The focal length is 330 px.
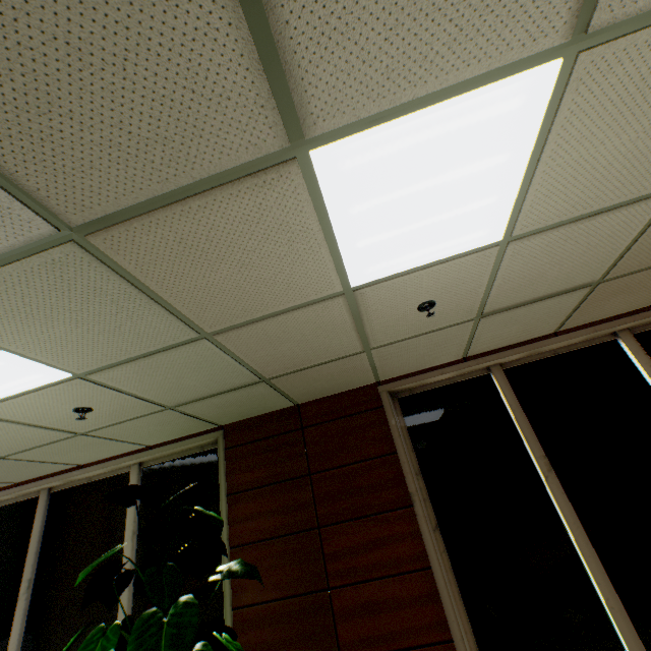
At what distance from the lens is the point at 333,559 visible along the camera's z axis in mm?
3150

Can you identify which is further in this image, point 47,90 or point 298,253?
point 298,253

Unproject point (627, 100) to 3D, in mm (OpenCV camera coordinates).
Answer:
(1236, -923, 1334)

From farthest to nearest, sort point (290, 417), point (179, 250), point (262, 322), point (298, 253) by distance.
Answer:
point (290, 417) > point (262, 322) > point (298, 253) > point (179, 250)

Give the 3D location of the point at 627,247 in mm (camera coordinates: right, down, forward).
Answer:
(2193, -566, 2367)

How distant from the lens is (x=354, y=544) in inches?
125

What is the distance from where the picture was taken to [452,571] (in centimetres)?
303

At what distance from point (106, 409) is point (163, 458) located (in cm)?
163

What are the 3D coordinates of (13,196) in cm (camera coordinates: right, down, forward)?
(-112, -46, 117)

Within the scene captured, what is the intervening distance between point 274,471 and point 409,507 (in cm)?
148

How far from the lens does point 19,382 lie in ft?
7.34

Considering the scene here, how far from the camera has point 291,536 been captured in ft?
10.9

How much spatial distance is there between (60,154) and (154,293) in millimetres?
793

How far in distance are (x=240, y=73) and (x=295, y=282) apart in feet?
3.46

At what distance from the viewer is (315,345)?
2.66 meters

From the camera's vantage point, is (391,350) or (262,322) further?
(391,350)

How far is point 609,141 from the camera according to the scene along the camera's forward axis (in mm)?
1498

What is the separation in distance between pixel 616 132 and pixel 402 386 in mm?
2777

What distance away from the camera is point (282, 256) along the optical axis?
1706mm

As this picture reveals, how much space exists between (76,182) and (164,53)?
57cm

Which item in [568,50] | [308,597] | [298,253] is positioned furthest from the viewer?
[308,597]

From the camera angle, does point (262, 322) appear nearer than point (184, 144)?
No

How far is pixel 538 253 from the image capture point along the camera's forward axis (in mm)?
2174
